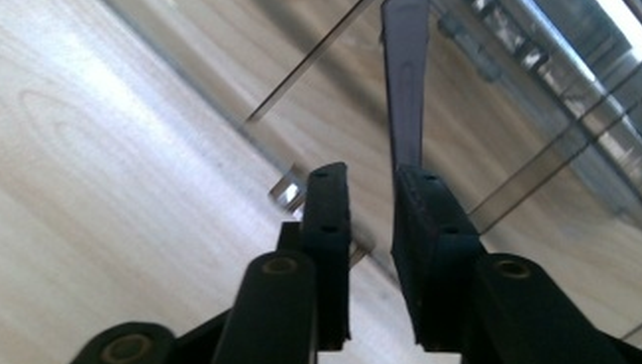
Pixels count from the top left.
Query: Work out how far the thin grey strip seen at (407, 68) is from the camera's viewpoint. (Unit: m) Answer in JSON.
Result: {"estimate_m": 0.10}
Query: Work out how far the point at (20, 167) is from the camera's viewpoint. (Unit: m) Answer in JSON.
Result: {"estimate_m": 0.22}
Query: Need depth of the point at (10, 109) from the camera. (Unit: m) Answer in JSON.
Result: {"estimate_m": 0.21}
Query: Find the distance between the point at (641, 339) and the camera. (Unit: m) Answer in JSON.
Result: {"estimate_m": 0.22}
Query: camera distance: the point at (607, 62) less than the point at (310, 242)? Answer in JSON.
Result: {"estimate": false}
